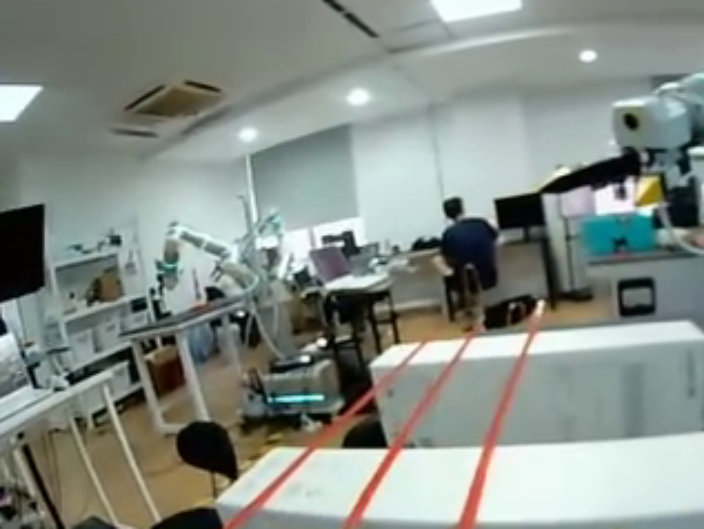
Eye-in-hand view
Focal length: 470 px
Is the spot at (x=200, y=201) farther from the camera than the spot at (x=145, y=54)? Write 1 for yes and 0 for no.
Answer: 1
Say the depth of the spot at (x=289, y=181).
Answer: 18.7 ft
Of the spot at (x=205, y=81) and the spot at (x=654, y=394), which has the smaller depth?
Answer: The spot at (x=654, y=394)
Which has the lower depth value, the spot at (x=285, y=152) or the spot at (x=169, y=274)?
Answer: The spot at (x=169, y=274)
